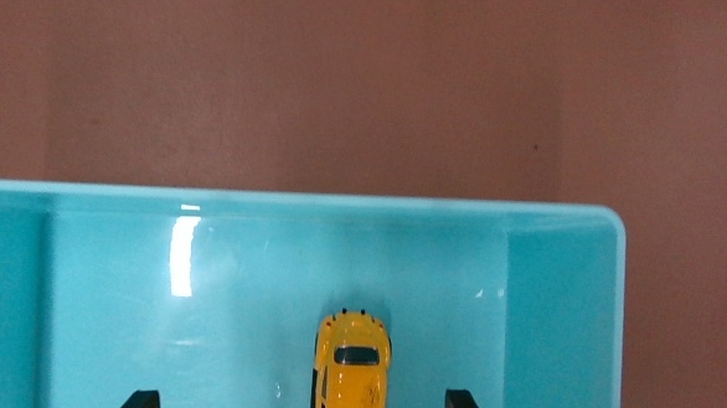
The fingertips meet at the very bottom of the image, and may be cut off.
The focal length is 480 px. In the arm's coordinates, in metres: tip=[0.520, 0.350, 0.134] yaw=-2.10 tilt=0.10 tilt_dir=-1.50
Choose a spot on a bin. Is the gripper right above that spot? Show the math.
Bin: at (107, 287)
Spot straight below the gripper: (299, 313)
Offset right in the picture ≈ -0.112 m
Offset up in the picture ≈ 0.019 m
Picture right, in the arm's axes = (cos(yaw), sin(yaw)) = (cos(-2.10), sin(-2.10)) = (-0.505, -0.863)
Picture up, in the arm's axes = (-sin(yaw), cos(yaw)) = (0.863, -0.505)
Move = offset right · picture right + offset up · picture up = -0.112 · (-0.505, -0.863) + 0.019 · (0.863, -0.505) = (0.073, 0.087) m
Goal = tip + move = (0.520, 0.350) + (0.073, 0.087) = (0.593, 0.437) m
Length of the move = √(0.073² + 0.087²) = 0.114 m
Lined up (within 0.02 m)? 0.114 ≥ 0.02, so no
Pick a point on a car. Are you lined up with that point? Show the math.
Car: at (350, 394)
Spot straight below the gripper: (299, 313)
Offset right in the picture ≈ 0.026 m
Offset up in the picture ≈ -0.035 m
Picture right, in the arm's axes = (cos(yaw), sin(yaw)) = (cos(-2.10), sin(-2.10)) = (-0.505, -0.863)
Picture up, in the arm's axes = (-sin(yaw), cos(yaw)) = (0.863, -0.505)
Move = offset right · picture right + offset up · picture up = 0.026 · (-0.505, -0.863) + (-0.035) · (0.863, -0.505) = (-0.043, -0.005) m
Goal = tip + move = (0.520, 0.350) + (-0.043, -0.005) = (0.477, 0.345) m
Length of the move = √((-0.043)² + (-0.005)²) = 0.043 m
Lined up (within 0.02 m)? 0.043 ≥ 0.02, so no
